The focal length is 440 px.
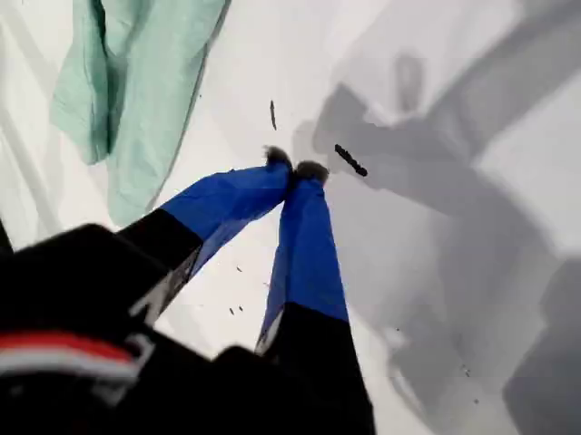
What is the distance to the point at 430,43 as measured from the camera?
0.13 metres

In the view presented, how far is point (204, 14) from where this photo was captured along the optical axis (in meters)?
0.18

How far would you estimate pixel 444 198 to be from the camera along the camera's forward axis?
0.448 feet
